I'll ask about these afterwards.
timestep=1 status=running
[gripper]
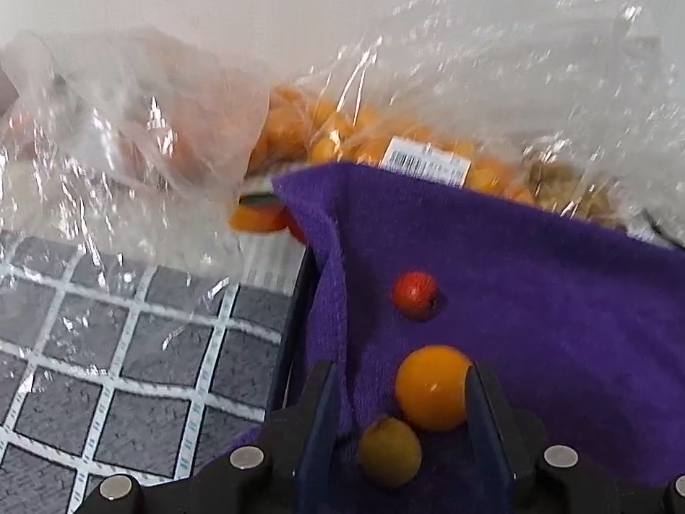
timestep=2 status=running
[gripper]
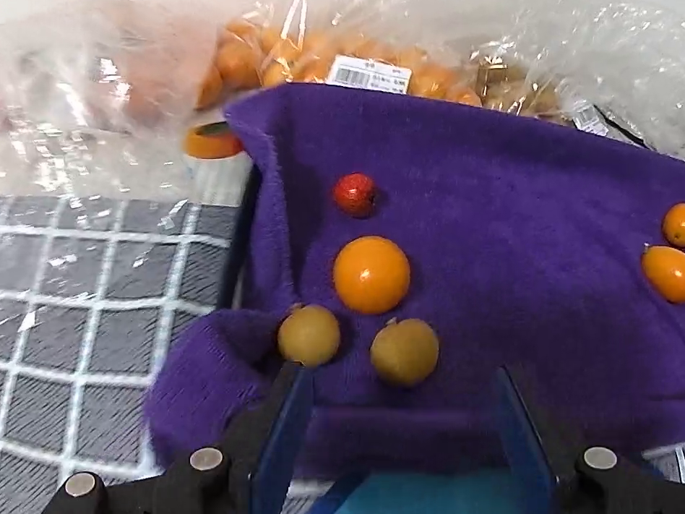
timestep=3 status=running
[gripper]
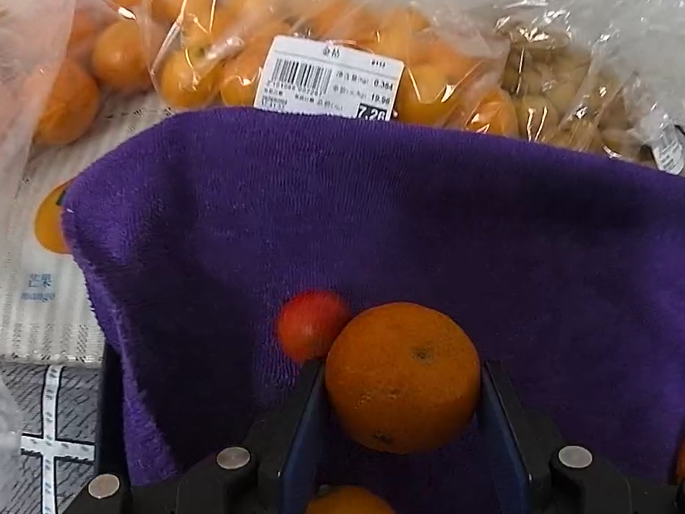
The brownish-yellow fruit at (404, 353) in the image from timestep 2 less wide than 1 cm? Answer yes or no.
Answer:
no
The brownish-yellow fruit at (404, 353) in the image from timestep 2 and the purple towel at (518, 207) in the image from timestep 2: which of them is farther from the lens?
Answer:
purple towel
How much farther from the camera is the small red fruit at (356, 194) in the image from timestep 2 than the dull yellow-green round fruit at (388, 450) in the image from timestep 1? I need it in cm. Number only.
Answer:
8.2
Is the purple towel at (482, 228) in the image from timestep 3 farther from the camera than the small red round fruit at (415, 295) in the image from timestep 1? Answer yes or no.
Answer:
no
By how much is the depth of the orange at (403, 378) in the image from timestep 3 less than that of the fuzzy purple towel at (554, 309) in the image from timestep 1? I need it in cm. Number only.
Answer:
15.2
